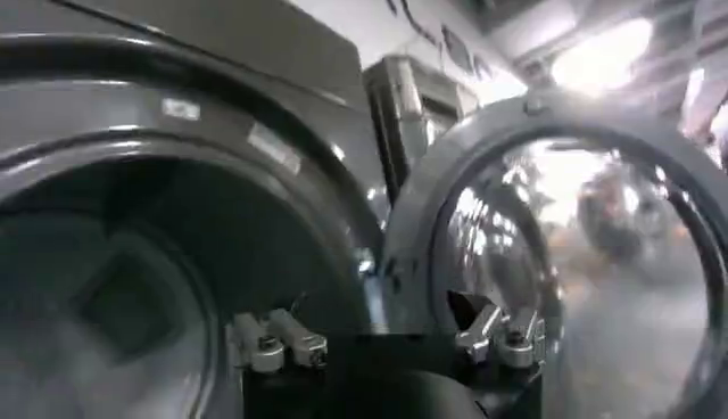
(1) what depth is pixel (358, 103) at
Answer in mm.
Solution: 590 mm
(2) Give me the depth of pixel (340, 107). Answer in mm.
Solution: 558 mm
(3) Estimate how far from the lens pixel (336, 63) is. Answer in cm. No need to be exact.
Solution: 58 cm
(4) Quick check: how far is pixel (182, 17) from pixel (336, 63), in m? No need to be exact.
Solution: 0.24 m
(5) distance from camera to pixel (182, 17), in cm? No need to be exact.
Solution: 40 cm
